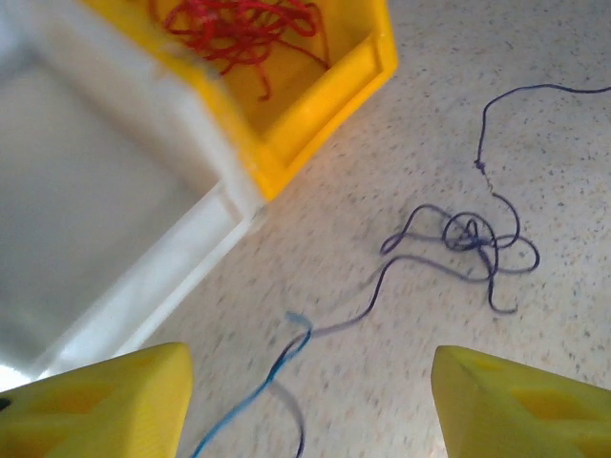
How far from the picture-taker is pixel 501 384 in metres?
0.070

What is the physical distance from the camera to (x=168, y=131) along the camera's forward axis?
0.531 feet

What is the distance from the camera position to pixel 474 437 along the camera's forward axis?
71 millimetres

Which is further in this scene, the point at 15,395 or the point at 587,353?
the point at 587,353

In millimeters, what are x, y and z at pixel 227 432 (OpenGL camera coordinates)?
(-37, -97, -174)

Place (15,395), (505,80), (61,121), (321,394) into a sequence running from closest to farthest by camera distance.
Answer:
(15,395) → (321,394) → (61,121) → (505,80)

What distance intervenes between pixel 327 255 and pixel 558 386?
5.72 inches

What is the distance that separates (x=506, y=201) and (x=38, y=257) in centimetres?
27.0

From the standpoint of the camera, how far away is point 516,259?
226 millimetres

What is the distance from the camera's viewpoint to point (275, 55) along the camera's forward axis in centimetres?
24.1

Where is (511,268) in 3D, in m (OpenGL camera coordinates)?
(0.124, -0.024, -0.223)

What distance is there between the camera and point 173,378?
8.3 cm

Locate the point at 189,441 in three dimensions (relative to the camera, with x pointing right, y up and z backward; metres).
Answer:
(-0.054, -0.099, -0.171)

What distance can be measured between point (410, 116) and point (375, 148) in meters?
0.037

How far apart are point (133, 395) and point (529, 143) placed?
0.280 m

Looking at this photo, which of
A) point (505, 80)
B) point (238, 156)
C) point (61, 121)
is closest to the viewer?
point (238, 156)

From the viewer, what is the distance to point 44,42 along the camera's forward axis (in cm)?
19.2

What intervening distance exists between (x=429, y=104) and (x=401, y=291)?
132 mm

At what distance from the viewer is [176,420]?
85mm

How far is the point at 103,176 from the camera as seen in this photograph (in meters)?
0.202

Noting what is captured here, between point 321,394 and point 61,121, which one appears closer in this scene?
point 321,394

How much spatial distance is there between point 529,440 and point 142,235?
7.34 inches

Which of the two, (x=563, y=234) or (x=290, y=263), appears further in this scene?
(x=563, y=234)
